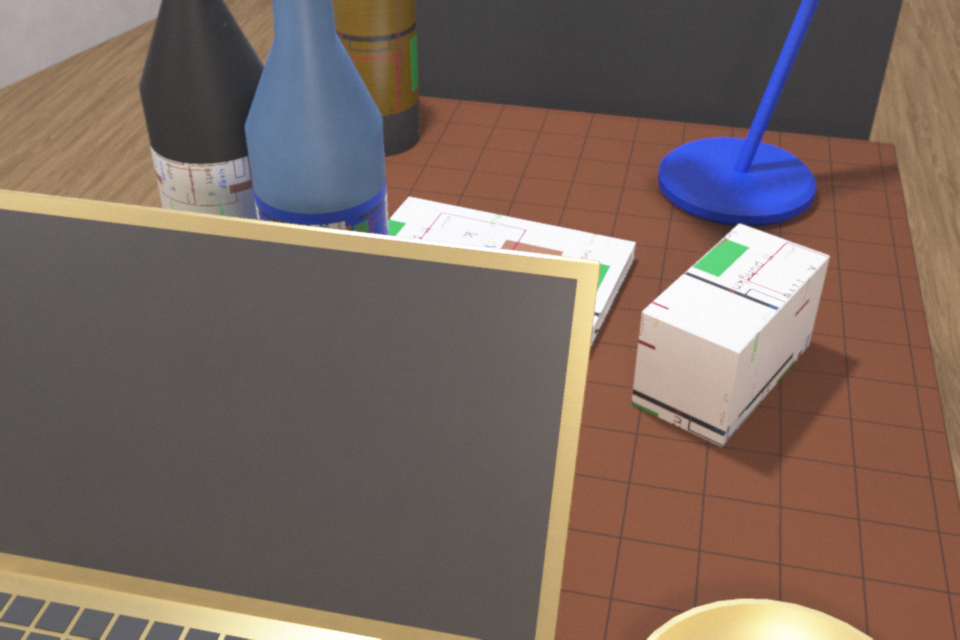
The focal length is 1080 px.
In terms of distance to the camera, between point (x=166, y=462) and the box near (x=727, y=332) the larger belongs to the box near (x=727, y=332).
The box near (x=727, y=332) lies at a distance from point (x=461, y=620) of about 233 mm.
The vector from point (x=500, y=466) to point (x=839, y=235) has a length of 463 mm.
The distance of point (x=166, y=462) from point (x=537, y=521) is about 189 mm.
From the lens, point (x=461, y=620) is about 522 mm away.
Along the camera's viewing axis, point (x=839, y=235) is 855 mm out.
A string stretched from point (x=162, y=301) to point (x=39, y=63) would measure 2844 mm.
